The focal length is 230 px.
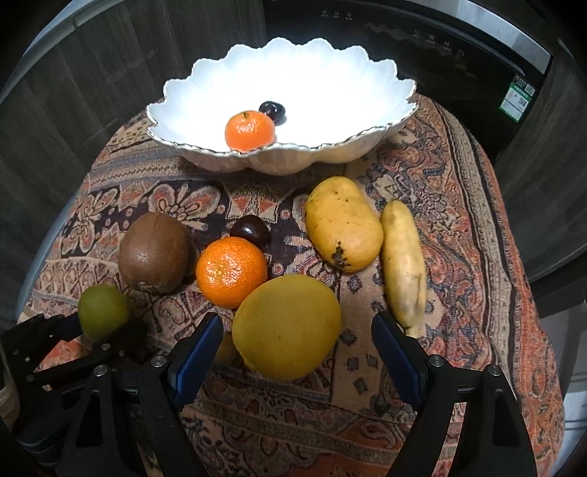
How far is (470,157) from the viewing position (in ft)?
0.666

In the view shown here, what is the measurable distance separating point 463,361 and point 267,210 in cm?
19.6

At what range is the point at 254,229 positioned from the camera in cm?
15.3

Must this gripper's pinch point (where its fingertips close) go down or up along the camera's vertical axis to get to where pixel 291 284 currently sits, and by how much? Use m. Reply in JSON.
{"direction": "up", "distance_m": 0.021}

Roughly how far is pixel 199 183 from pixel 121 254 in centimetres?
10.3

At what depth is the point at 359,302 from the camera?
145 millimetres

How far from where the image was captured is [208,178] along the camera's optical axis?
0.653 feet

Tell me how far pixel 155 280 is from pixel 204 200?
0.093 m

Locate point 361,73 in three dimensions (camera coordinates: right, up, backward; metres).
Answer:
(0.082, 0.229, -0.212)

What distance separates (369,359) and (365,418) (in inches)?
1.64

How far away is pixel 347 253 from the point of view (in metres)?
0.130

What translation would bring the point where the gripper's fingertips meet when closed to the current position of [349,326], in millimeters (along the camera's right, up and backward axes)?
(33, -11, -9)

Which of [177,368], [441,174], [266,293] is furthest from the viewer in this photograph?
[441,174]

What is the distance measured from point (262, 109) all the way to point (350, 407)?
0.894 feet

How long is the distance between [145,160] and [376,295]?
11.60 inches

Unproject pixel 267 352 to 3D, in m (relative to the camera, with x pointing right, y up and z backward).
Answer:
(-0.013, -0.044, -0.093)

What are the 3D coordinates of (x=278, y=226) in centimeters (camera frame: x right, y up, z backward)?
(-1.5, 2.1, -17.6)

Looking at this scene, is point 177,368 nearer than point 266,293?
Yes

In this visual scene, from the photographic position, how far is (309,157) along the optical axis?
136mm

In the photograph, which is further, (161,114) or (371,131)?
(161,114)

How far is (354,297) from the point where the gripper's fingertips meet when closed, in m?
0.042

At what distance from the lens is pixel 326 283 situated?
15.4 centimetres

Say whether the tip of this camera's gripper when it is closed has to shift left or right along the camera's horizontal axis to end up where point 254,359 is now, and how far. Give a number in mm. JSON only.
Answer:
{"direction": "left", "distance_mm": 21}

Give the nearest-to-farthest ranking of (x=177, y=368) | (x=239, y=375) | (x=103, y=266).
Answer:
(x=177, y=368) → (x=239, y=375) → (x=103, y=266)

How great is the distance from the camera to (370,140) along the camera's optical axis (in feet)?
0.435

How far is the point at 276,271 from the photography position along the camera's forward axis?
0.159 metres

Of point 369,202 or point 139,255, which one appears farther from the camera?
point 369,202
